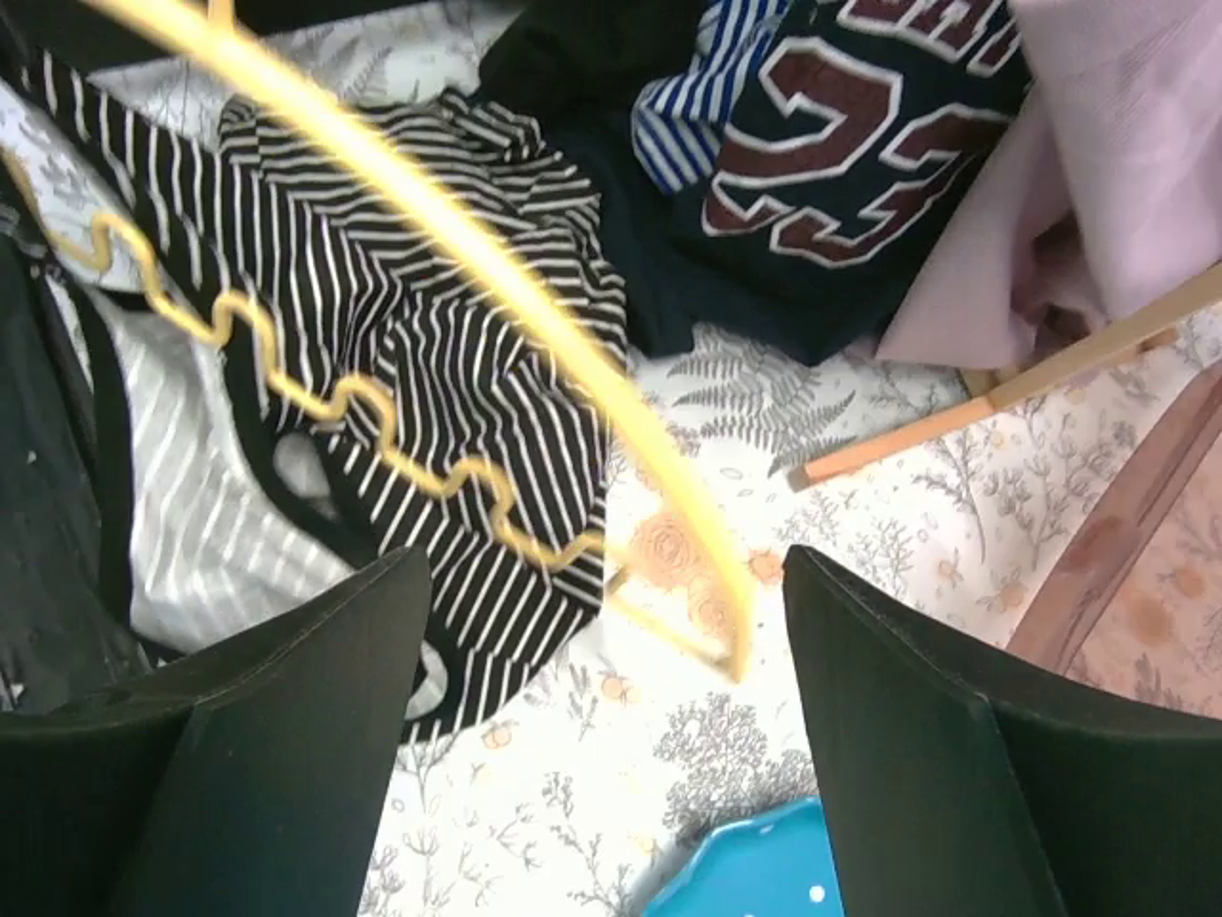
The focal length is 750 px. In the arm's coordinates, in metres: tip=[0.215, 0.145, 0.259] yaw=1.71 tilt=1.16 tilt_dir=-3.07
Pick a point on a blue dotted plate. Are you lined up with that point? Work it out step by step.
Blue dotted plate: at (760, 868)
Where the gripper would land if it went straight down: (541, 633)
Offset right in the picture ≈ 0.111 m
Offset up in the picture ≈ -0.110 m
Picture right, in the arm's axes = (cos(yaw), sin(yaw)) = (cos(1.71), sin(1.71)) = (-0.139, 0.990)
Picture up, in the arm's axes = (-sin(yaw), cos(yaw)) = (-0.990, -0.139)
Move = offset right × picture right + offset up × picture up = 0.111 × (-0.139, 0.990) + (-0.110) × (-0.990, -0.139) = (0.093, 0.125) m
New position = tip + move = (0.215, 0.145) + (0.093, 0.125) = (0.308, 0.270) m
Length of the move = √(0.093² + 0.125²) = 0.156 m
Lined up (within 0.02 m)? 0.156 ≥ 0.02, so no
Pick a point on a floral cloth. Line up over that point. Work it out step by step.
Floral cloth: at (562, 810)
Where the gripper would land if it went straight down: (541, 633)
Offset right in the picture ≈ 0.014 m
Offset up in the picture ≈ -0.084 m
Picture right, in the arm's axes = (cos(yaw), sin(yaw)) = (cos(1.71), sin(1.71)) = (-0.139, 0.990)
Picture up, in the arm's axes = (-sin(yaw), cos(yaw)) = (-0.990, -0.139)
Move = offset right × picture right + offset up × picture up = 0.014 × (-0.139, 0.990) + (-0.084) × (-0.990, -0.139) = (0.081, 0.026) m
New position = tip + move = (0.215, 0.145) + (0.081, 0.026) = (0.296, 0.171) m
Length of the move = √(0.081² + 0.026²) = 0.085 m
Lined up to begin with (within 0.02 m)? 0.085 ≥ 0.02, so no
